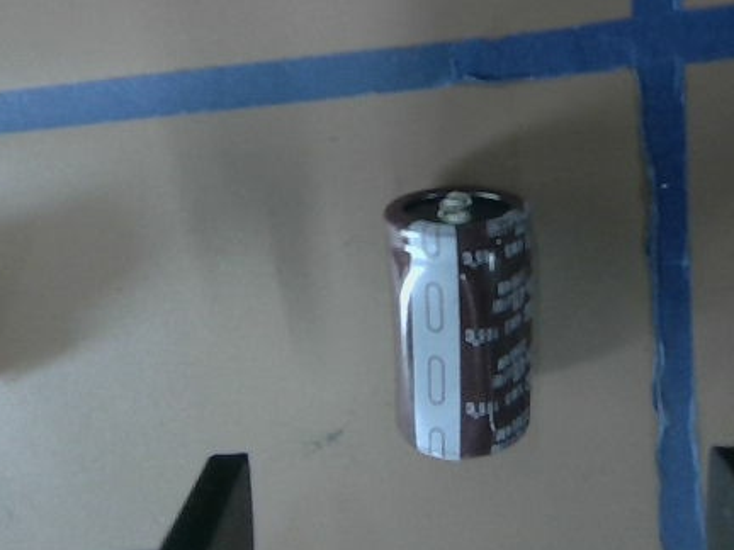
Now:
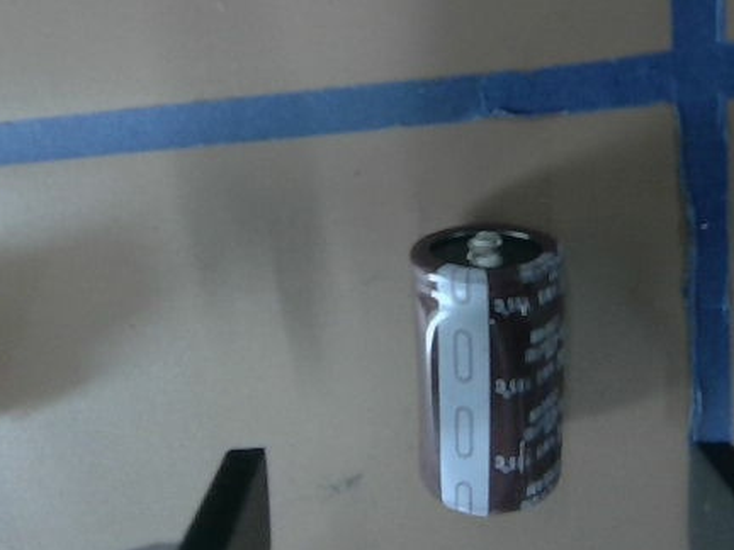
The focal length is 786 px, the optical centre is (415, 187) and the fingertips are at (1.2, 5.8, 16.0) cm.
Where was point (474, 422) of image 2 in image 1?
[446, 370]
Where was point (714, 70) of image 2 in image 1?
[671, 36]
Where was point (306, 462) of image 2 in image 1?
[290, 419]
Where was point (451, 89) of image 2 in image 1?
[423, 56]
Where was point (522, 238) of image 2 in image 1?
[492, 199]
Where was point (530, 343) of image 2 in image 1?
[498, 295]
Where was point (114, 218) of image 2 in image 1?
[101, 185]
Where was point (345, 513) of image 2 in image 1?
[327, 466]
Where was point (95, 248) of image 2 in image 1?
[84, 214]
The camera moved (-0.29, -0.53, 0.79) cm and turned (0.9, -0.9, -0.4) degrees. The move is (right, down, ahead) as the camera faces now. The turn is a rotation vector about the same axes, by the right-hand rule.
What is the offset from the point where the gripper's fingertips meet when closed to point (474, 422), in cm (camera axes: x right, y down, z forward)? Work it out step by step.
In image 1: (446, 370)
Lens distortion: small
Corrected for the turn = (446, 370) rotated by (-0.9, 0.9, 0.4) degrees = (457, 383)
Shift in y = 383 - 422 = -39 px
Pixels from centre = 383 - 187 = 196 px
Depth = (focal length * move down - pixels from centre * move ahead) / shift = (786 * (-0.53) - 196 * 0.79) / (-39) = (-416.58 - 154.84) / (-39) = -571.42 / (-39) = 14.7 cm
Right of the camera = (x - centre x) * depth / focal length = (474 - 415) * 14.7 / 786 = 1.1 cm
Down from the camera = (y - centre y) * depth / focal length = (422 - 187) * 14.7 / 786 = 4.4 cm
From the fingertips = (right, down, depth) - fingertips = (1.1, 4.4, 14.7) - (1.2, 5.8, 16.0) = (-0.1, -1.4, -1.3) cm
Would the fingertips close on that exact spot? maybe
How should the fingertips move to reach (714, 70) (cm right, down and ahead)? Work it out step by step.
In image 1: (671, 36)
Lens distortion: small
Corrected for the turn = (671, 36) rotated by (-0.9, 0.9, 0.4) degrees = (685, 50)
Shift in x = 685 - 714 = -29 px
Pixels from centre = 685 - 415 = 270 px
Depth = (focal length * move right - pixels from centre * move ahead) / shift = (786 * (-0.29) - 270 * 0.79) / (-29) = (-227.94 - 213.3) / (-29) = -441.24 / (-29) = 15.2 cm
Right of the camera = (x - centre x) * depth / focal length = (714 - 415) * 15.2 / 786 = 5.8 cm
Down from the camera = (y - centre y) * depth / focal length = (70 - 187) * 15.2 / 786 = -2.3 cm
From the fingertips = (right, down, depth) - fingertips = (5.8, -2.3, 15.2) - (1.2, 5.8, 16.0) = (4.6, -8.1, -0.8) cm
Would the fingertips close on that exact spot? no
